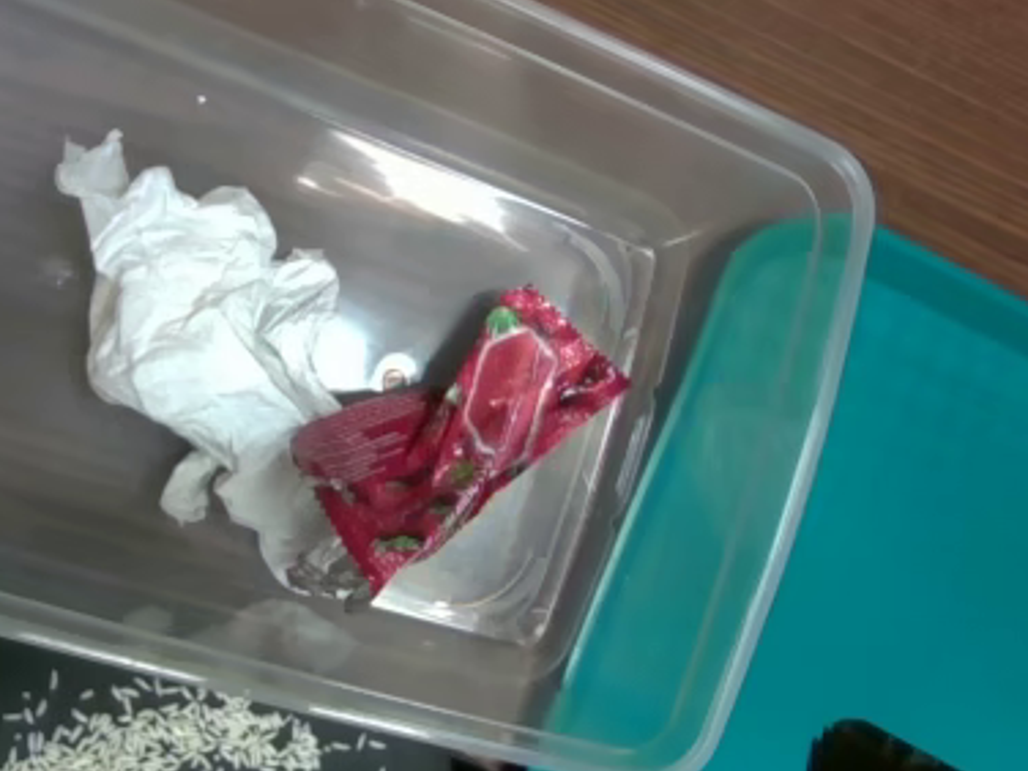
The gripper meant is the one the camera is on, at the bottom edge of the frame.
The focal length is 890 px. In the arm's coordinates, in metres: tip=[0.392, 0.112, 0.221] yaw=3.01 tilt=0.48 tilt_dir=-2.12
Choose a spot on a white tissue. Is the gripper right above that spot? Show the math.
White tissue: pixel (206, 313)
Where the gripper would land: (260, 530)
Gap right in the picture ≈ -0.018 m
Gap up in the picture ≈ 0.067 m
Picture right, in the arm's axes = (cos(yaw), sin(yaw)) = (cos(3.01), sin(3.01)) = (-0.991, 0.131)
Picture up, in the arm's axes = (-sin(yaw), cos(yaw)) = (-0.131, -0.991)
Move = gap right · picture right + gap up · picture up = -0.018 · (-0.991, 0.131) + 0.067 · (-0.131, -0.991) = (0.009, -0.069) m
New position = tip + move = (0.392, 0.112) + (0.009, -0.069) = (0.401, 0.043) m
Distance to move = √(0.009² + (-0.069)²) = 0.070 m
Lined up (within 0.02 m)? 0.070 ≥ 0.02, so no
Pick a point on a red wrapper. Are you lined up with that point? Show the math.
Red wrapper: pixel (414, 455)
Where the gripper would land: (260, 530)
Gap right in the picture ≈ 0.048 m
Gap up in the picture ≈ 0.025 m
Picture right, in the arm's axes = (cos(yaw), sin(yaw)) = (cos(3.01), sin(3.01)) = (-0.991, 0.131)
Picture up, in the arm's axes = (-sin(yaw), cos(yaw)) = (-0.131, -0.991)
Move = gap right · picture right + gap up · picture up = 0.048 · (-0.991, 0.131) + 0.025 · (-0.131, -0.991) = (-0.051, -0.018) m
New position = tip + move = (0.392, 0.112) + (-0.051, -0.018) = (0.341, 0.094) m
Distance to move = √((-0.051)² + (-0.018)²) = 0.054 m
Lined up (within 0.02 m)? 0.054 ≥ 0.02, so no
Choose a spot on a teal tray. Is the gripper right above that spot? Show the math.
Teal tray: pixel (1021, 600)
Where the gripper would land: (260, 530)
Gap right in the picture ≈ 0.332 m
Gap up in the picture ≈ -0.040 m
Picture right, in the arm's axes = (cos(yaw), sin(yaw)) = (cos(3.01), sin(3.01)) = (-0.991, 0.131)
Picture up, in the arm's axes = (-sin(yaw), cos(yaw)) = (-0.131, -0.991)
Move = gap right · picture right + gap up · picture up = 0.332 · (-0.991, 0.131) + (-0.040) · (-0.131, -0.991) = (-0.324, 0.083) m
New position = tip + move = (0.392, 0.112) + (-0.324, 0.083) = (0.068, 0.195) m
Distance to move = √((-0.324)² + 0.083²) = 0.334 m
Lined up (within 0.02 m)? 0.334 ≥ 0.02, so no
